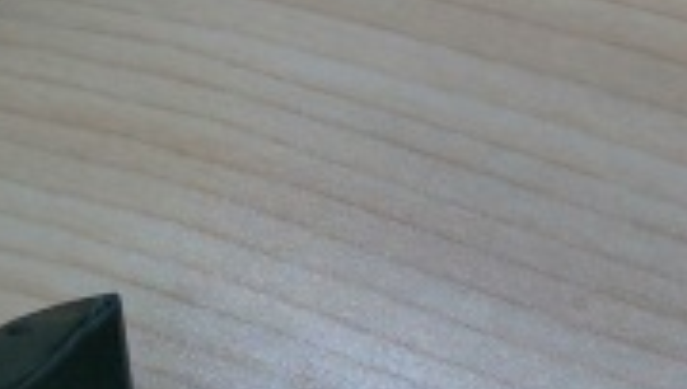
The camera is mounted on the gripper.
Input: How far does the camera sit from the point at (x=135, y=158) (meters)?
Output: 0.124 m.
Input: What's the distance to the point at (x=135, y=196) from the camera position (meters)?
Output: 0.121 m.
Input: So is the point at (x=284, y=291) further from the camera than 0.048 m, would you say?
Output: Yes.
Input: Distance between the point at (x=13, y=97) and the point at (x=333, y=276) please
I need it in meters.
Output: 0.058 m.
